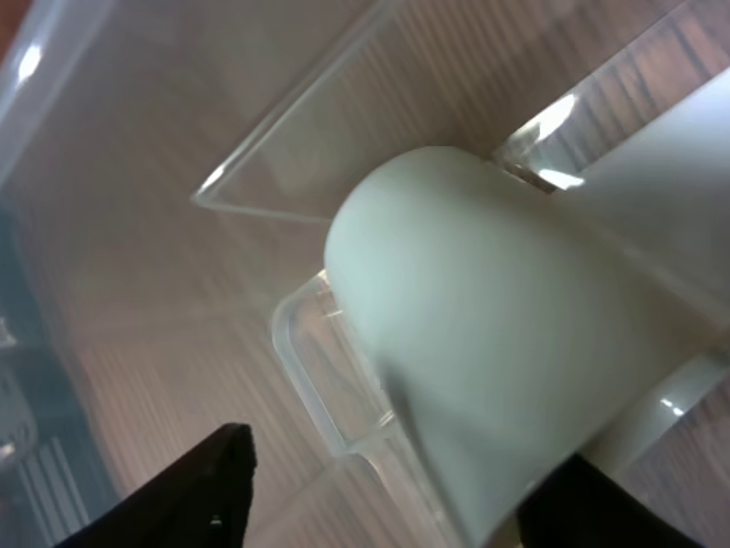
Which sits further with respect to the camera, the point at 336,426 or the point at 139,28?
the point at 139,28

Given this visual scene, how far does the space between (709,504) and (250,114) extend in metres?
0.226

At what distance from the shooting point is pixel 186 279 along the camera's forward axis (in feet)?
0.834

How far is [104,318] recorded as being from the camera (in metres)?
0.292

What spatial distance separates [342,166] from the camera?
0.202 metres

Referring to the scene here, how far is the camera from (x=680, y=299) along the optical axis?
14.7 centimetres

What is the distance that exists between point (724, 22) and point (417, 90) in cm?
9.5

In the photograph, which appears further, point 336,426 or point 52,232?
point 52,232

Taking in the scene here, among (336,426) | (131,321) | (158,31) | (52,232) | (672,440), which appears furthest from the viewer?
(52,232)

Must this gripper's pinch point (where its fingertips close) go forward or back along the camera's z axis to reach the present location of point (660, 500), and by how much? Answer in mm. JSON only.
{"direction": "forward", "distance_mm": 60}

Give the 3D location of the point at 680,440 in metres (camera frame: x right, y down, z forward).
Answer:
(0.099, 0.052, 0.151)

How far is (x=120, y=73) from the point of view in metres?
0.264

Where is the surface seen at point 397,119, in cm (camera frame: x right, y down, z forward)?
(1.3, -5.9, 18.8)

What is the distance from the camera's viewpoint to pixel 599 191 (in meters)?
0.155

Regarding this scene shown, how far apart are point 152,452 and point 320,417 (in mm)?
125

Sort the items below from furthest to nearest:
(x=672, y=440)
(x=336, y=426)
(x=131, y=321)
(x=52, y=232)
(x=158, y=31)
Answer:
1. (x=52, y=232)
2. (x=131, y=321)
3. (x=158, y=31)
4. (x=336, y=426)
5. (x=672, y=440)

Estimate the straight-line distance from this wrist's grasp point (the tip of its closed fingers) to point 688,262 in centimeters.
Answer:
11.4

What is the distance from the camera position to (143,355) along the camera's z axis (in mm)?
278

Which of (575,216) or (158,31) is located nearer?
(575,216)

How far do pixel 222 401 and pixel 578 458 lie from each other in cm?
20.7

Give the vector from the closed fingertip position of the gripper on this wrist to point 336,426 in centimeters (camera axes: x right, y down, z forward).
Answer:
(-1.4, 3.2, 12.0)

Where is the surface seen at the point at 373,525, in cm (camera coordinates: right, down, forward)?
(0.4, 10.8, 21.1)

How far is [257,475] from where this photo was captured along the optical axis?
9.56 inches

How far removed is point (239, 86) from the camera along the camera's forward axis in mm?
225

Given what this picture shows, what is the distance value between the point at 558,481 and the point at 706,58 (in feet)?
0.439

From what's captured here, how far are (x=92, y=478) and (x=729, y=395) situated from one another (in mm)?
339

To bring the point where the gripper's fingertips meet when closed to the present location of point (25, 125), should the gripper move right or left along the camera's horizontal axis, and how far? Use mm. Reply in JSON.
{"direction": "left", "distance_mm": 53}
